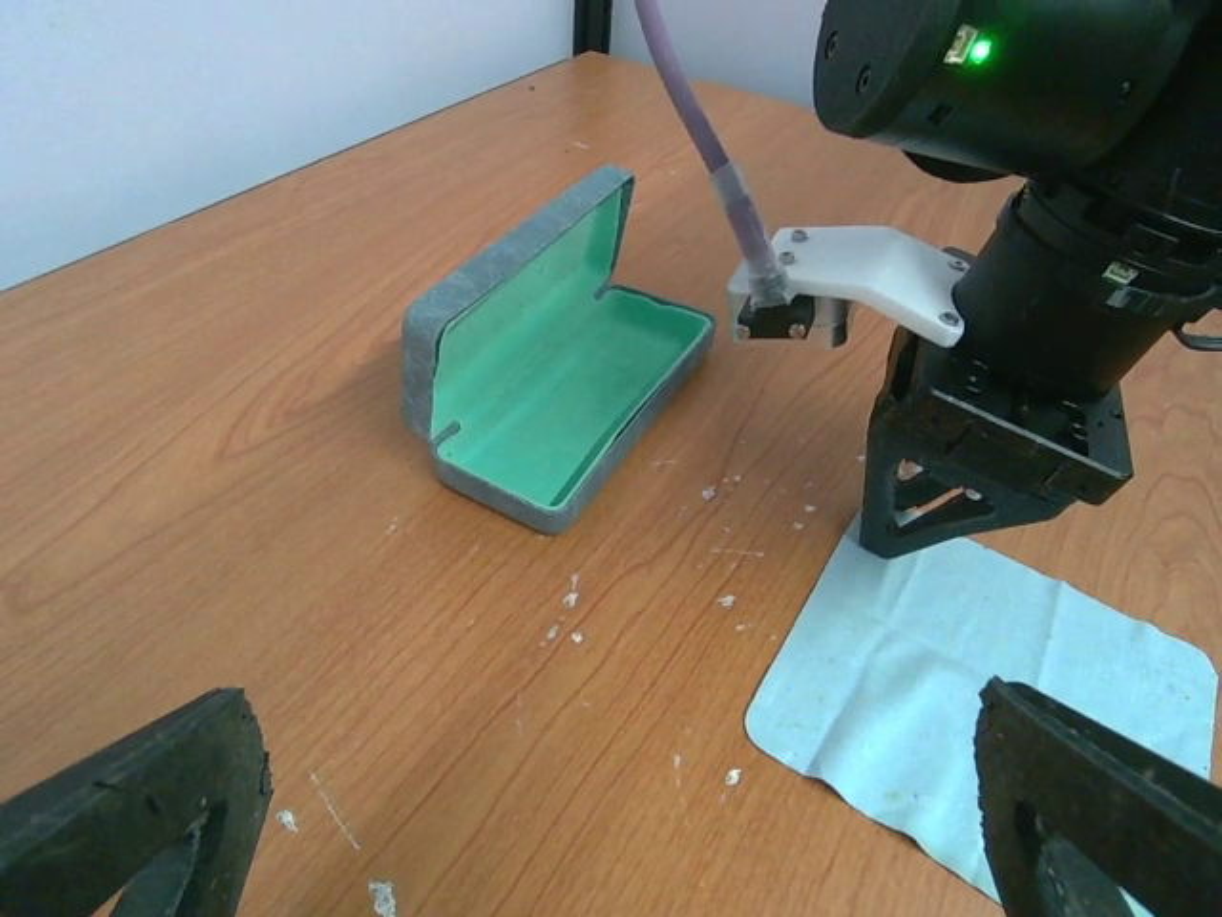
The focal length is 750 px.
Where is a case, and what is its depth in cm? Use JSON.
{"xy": [541, 367], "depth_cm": 36.6}
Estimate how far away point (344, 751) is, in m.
0.23
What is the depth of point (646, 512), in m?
0.32
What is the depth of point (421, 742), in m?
0.24
